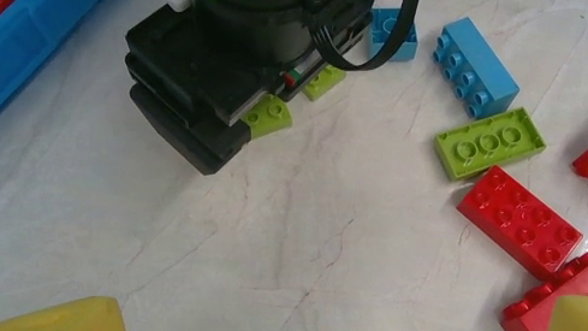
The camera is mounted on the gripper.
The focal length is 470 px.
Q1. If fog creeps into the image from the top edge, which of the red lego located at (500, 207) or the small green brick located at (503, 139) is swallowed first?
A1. The small green brick

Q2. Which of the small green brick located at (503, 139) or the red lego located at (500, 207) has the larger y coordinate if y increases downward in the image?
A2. The red lego

